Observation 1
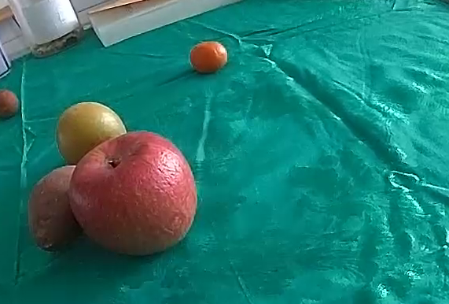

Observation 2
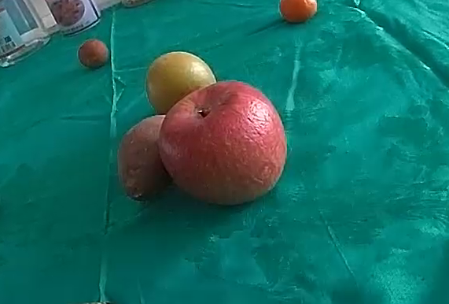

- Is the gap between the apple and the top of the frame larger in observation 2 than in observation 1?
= no
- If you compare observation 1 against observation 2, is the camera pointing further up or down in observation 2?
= down
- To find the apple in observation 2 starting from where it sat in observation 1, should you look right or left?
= right
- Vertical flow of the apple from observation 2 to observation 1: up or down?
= down
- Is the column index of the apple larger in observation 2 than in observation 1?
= yes
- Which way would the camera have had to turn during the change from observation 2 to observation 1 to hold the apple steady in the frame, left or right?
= left
